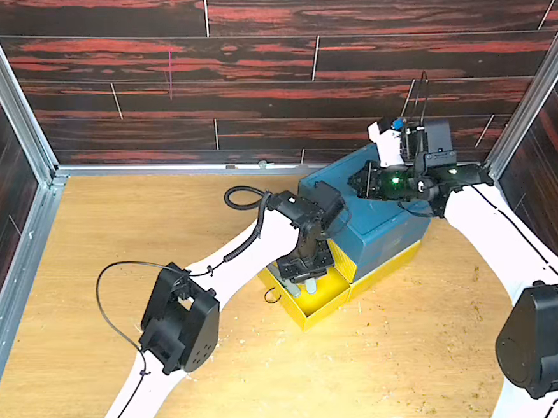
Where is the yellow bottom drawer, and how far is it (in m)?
(333, 289), 0.994 m
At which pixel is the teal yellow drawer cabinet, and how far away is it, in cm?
(375, 233), 82.5 cm
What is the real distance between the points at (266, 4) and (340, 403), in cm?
76.6
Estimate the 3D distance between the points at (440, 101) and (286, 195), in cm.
58.5
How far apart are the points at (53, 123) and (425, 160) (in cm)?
88.4
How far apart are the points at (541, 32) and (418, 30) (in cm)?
25.9
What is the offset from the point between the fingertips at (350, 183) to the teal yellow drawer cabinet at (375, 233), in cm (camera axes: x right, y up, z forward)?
2.5, -9.4, -8.7
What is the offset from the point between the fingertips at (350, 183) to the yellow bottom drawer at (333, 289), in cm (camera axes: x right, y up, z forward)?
-1.9, -22.1, 8.3
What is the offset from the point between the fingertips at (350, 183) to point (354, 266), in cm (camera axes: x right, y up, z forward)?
-0.1, -15.8, -3.8
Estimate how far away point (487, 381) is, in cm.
88.1
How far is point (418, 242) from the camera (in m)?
0.993
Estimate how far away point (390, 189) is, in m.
0.789
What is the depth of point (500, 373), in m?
0.552
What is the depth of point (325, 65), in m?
1.010
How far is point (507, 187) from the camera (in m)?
1.236
